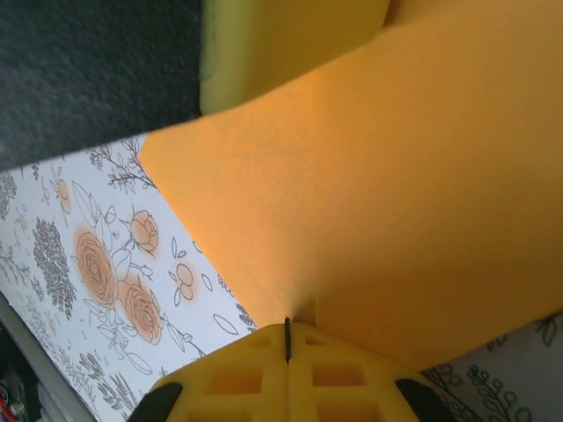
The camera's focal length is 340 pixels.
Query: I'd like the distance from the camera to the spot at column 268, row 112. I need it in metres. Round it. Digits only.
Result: 0.08
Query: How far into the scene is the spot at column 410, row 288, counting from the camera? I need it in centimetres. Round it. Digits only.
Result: 7
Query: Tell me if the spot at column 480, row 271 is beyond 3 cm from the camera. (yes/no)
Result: yes
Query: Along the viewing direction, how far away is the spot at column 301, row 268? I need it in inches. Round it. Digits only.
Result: 3
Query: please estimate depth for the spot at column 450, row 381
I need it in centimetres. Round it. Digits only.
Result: 7
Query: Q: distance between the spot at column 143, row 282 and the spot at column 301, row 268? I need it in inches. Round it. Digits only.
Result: 3
